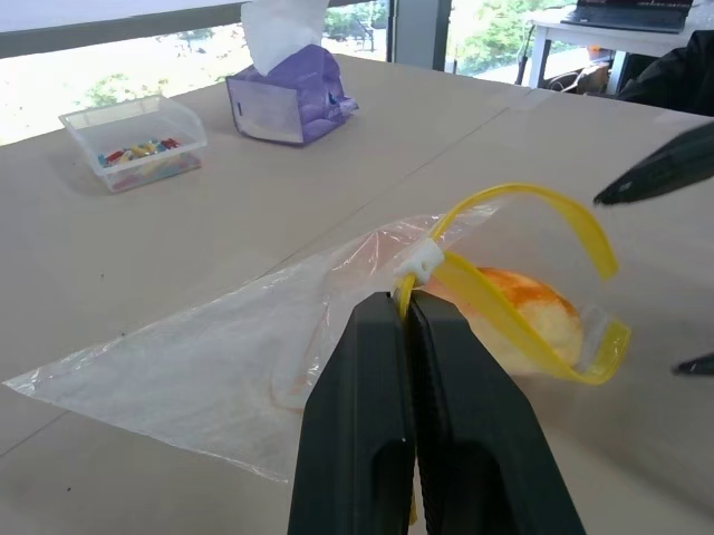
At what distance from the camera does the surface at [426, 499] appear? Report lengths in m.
0.07 m, roughly.
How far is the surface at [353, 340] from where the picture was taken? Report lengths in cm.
Somewhere near 7 cm.
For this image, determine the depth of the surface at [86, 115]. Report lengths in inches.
16 in or so.
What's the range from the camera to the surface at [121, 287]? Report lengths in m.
Its depth is about 0.27 m.
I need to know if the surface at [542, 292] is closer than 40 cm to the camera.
yes
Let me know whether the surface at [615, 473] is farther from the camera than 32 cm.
no
